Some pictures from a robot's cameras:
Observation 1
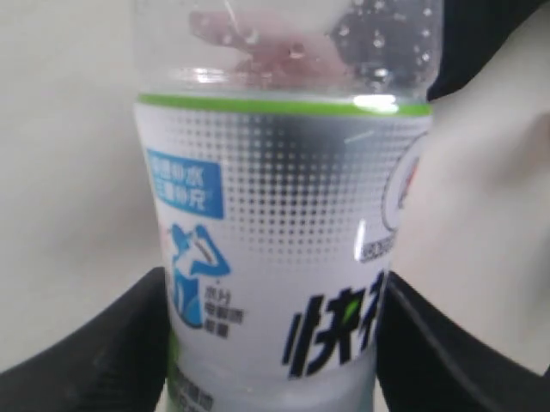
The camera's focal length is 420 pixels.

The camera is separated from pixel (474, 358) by 7.5 cm.
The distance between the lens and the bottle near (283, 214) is 7.6 cm.
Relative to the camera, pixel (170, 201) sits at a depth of 8.4 cm.
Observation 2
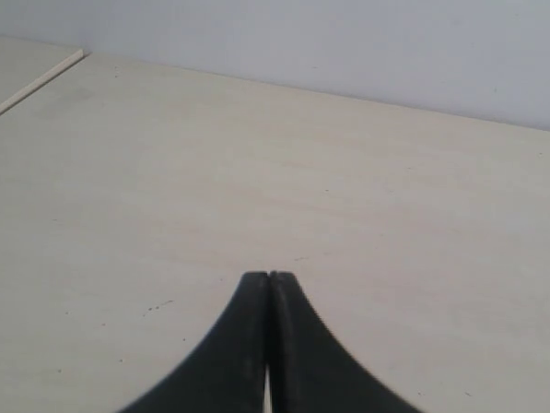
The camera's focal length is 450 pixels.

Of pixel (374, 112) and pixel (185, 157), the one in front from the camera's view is pixel (185, 157).
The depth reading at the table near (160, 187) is 44.1 cm.
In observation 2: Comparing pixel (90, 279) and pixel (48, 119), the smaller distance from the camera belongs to pixel (90, 279).
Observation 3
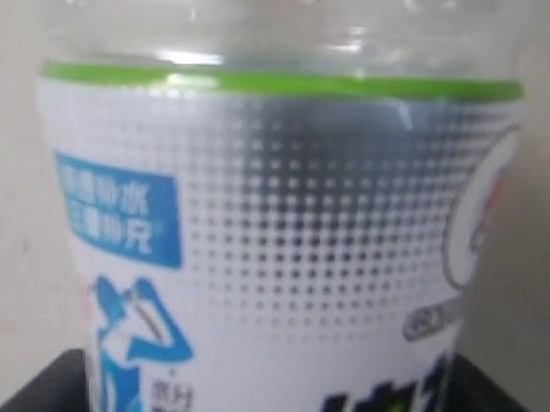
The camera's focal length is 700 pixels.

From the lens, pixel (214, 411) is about 8.0 cm away.
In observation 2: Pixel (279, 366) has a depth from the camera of 8.7 cm.
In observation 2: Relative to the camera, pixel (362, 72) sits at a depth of 65.0 cm.
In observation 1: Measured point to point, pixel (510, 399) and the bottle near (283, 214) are 4.4 cm apart.
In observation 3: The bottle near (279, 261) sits 7.4 cm from the camera.
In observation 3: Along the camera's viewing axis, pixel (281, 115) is 6.8 cm out.
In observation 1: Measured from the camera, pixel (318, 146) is 7.2 cm away.
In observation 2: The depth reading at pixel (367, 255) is 39.7 cm.
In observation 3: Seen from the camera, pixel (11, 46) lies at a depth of 14.0 cm.
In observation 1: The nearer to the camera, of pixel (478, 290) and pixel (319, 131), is pixel (319, 131).
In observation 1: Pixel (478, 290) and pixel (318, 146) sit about 40.9 cm from each other.
